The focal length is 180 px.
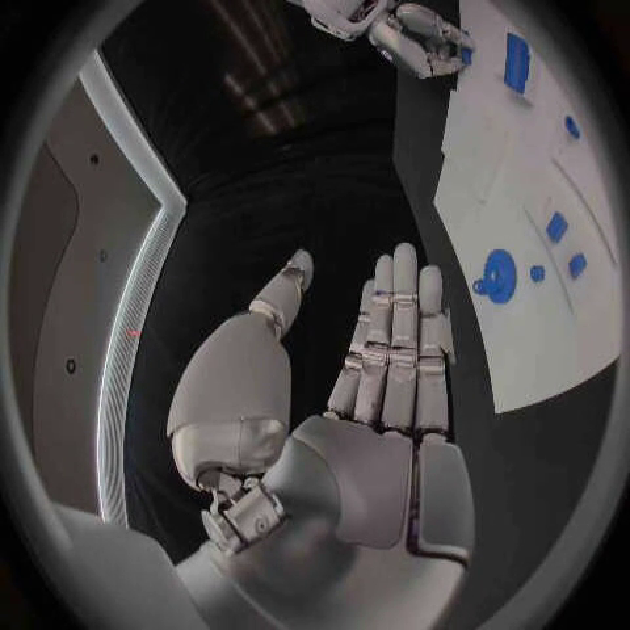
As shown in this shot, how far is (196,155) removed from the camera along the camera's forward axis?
1066mm

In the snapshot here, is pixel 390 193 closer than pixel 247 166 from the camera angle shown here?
Yes

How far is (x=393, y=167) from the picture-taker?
3.031 feet

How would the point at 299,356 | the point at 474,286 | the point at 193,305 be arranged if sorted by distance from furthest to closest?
the point at 193,305
the point at 299,356
the point at 474,286

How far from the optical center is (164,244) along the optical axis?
1148 millimetres

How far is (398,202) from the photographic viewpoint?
2.750 ft

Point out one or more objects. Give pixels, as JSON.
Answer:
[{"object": "disc", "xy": [498, 277]}]

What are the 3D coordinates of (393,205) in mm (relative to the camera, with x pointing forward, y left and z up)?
(838, -405, 465)

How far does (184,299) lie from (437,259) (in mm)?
1256

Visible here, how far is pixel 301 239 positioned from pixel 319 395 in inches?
23.65

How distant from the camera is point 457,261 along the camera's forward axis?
0.29 metres

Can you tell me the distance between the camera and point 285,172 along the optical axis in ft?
3.68

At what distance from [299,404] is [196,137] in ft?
5.50

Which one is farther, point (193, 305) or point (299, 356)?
point (193, 305)

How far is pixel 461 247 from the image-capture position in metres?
0.27

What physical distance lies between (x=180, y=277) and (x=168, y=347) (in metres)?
0.40

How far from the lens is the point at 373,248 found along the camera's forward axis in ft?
2.54

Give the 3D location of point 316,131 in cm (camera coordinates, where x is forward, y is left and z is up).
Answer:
(97.5, -0.1, 99.0)
